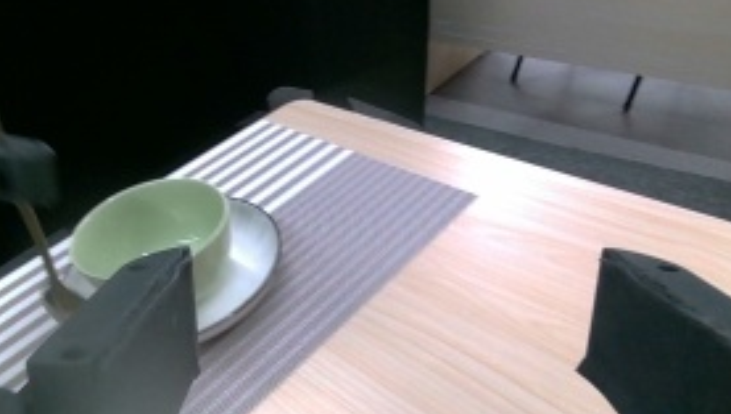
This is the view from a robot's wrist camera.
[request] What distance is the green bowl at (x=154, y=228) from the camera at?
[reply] approx. 47.8 centimeters
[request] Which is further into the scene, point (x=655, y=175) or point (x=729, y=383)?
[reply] point (x=655, y=175)
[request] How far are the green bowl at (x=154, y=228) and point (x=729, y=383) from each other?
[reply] approx. 46.6 centimeters
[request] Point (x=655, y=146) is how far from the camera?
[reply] approx. 171.2 centimeters
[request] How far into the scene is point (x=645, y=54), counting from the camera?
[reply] approx. 151.3 centimeters
